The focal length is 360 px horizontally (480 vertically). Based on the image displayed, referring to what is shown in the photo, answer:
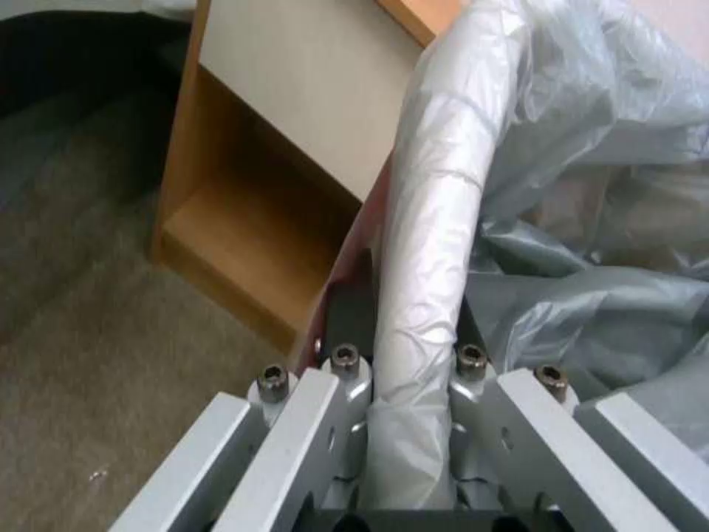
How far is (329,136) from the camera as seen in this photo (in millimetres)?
401

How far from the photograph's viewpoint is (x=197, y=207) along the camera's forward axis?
568 mm

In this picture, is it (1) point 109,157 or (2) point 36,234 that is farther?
(1) point 109,157

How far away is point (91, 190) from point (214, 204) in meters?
0.182

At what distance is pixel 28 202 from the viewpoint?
1.630 feet

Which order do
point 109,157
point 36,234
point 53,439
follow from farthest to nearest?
point 109,157
point 36,234
point 53,439

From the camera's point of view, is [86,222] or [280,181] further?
[280,181]

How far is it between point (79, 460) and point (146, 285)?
0.628 ft

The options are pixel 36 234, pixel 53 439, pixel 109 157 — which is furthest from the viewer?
pixel 109 157

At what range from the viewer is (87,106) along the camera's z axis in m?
0.614

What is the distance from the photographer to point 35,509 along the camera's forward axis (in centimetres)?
36.6

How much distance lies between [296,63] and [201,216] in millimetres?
282

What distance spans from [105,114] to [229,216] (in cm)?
27.3

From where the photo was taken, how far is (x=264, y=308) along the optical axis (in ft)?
1.809

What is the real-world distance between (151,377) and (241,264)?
0.561ft

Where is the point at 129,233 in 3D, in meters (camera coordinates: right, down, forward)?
(-0.348, -0.038, 0.554)

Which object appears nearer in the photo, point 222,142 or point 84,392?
point 84,392

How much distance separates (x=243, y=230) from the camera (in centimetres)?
60.0

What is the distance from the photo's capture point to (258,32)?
0.368m

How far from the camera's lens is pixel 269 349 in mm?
572

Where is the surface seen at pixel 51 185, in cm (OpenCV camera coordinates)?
(-44.5, -8.9, 52.4)

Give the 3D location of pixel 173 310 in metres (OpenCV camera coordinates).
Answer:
(-0.267, 0.049, 0.530)

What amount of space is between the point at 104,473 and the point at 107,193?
325 millimetres
